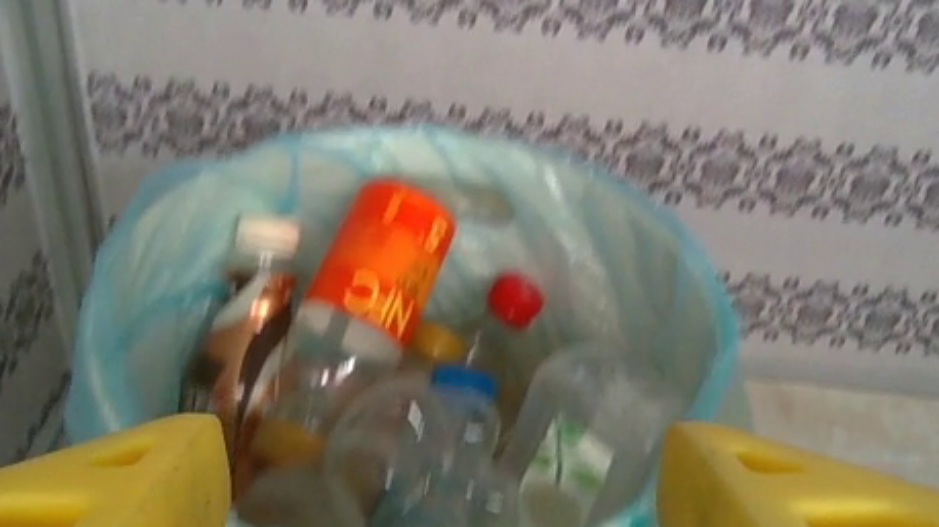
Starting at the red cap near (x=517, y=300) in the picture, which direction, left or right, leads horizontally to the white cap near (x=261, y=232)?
Left.

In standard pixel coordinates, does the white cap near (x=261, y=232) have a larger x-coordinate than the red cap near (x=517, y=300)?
No.

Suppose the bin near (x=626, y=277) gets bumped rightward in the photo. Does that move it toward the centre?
No.

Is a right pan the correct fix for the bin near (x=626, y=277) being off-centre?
Yes.

